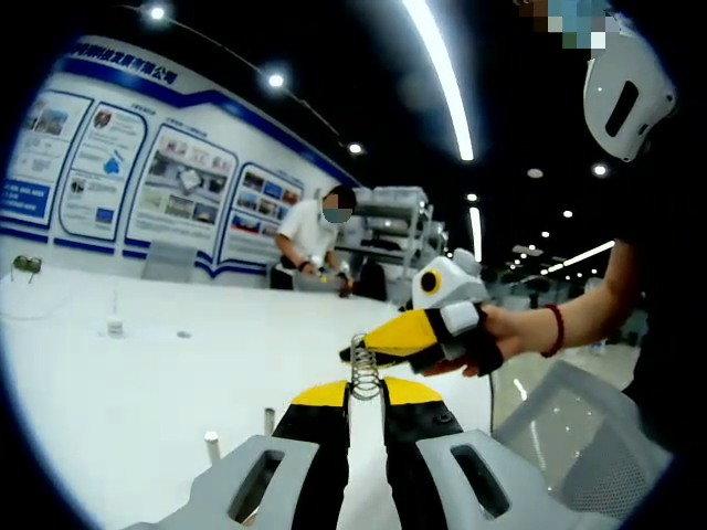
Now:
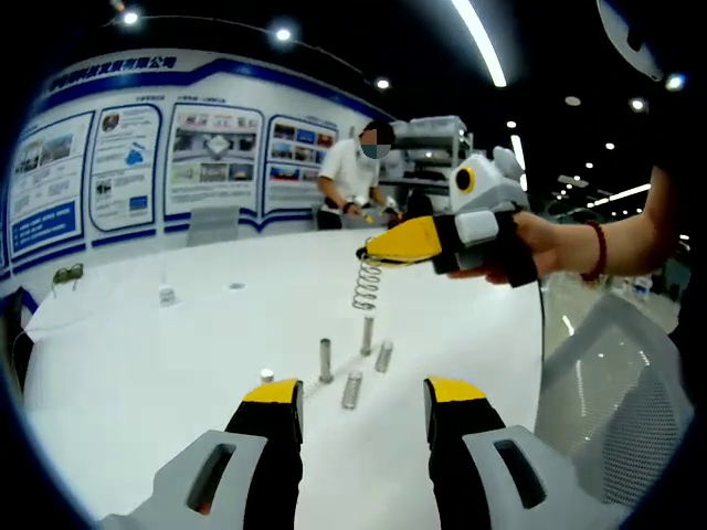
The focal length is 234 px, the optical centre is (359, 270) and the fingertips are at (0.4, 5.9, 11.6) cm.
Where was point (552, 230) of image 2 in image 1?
[515, 318]
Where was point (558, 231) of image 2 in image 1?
[520, 319]
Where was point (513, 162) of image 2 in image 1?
[473, 263]
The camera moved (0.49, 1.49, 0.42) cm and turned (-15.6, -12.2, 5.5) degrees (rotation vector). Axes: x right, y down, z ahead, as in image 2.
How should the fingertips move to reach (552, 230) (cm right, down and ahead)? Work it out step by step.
In image 1: (515, 318)
Lens distortion: too large to triangulate
Depth: about 17.5 cm
Right of the camera: about 19.7 cm
Down from the camera: about -4.1 cm
From the fingertips = (right, down, depth) - fingertips = (19.7, -4.1, 17.5) - (0.4, 5.9, 11.6) = (19.3, -10.0, 5.9) cm
Between the fingers? no
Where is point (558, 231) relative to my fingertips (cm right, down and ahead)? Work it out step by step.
In image 1: (520, 319)
Lens distortion: too large to triangulate
Depth: about 17.5 cm
Right of the camera: about 20.7 cm
Down from the camera: about -4.1 cm
From the fingertips = (right, down, depth) - fingertips = (20.7, -4.1, 17.5) - (0.4, 5.9, 11.6) = (20.3, -10.0, 5.9) cm
Between the fingers? no
